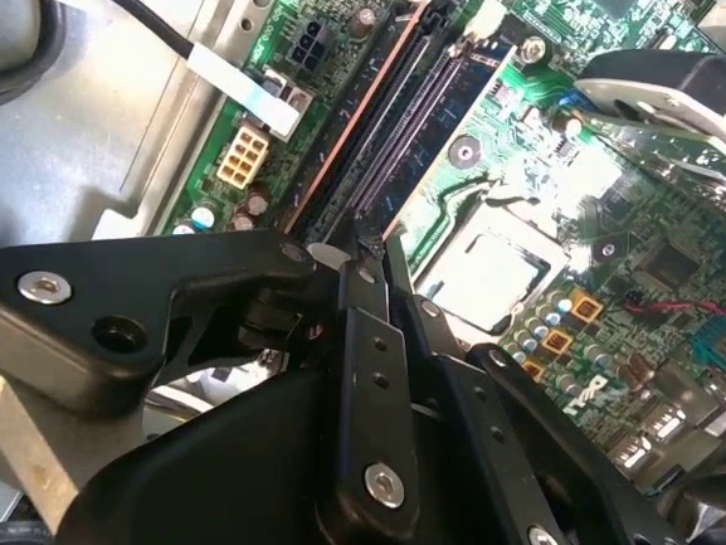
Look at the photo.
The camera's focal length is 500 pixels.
<question>does the spot at pixel (103, 144) sit closer to the lens than the spot at pixel (619, 272) does
[a] No [b] Yes</question>
<answer>b</answer>
<question>Does the camera see the spot at pixel (429, 421) at a greater distance than the spot at pixel (638, 134)?
[a] Yes [b] No</question>
<answer>b</answer>
<question>Is the spot at pixel (249, 334) in excess of 300 mm from the lens?
[a] No [b] Yes</question>
<answer>a</answer>
<question>Given the spot at pixel (488, 100) and the spot at pixel (627, 224), return the one farther from the camera.
[a] the spot at pixel (627, 224) [b] the spot at pixel (488, 100)</question>
<answer>a</answer>
<question>What's the straight distance from the spot at pixel (638, 134) over to the spot at pixel (249, 334)?
[a] 243 mm [b] 121 mm</question>
<answer>b</answer>
